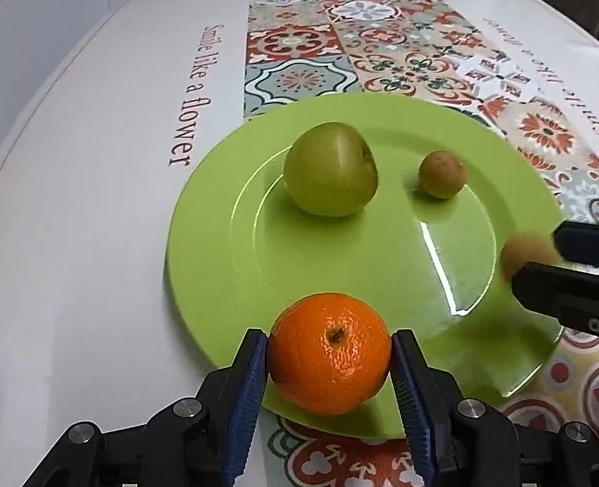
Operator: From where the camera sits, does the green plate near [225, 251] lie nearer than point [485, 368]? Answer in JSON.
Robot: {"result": false}
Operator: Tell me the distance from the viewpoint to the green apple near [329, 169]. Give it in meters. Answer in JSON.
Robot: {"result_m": 0.171}
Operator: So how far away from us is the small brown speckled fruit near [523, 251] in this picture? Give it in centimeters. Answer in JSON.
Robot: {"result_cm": 12.7}
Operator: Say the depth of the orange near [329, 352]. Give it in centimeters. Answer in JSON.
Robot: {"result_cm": 9.9}
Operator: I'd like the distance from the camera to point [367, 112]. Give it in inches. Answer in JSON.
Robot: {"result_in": 9.3}
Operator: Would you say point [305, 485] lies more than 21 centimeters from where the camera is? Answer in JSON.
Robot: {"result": false}
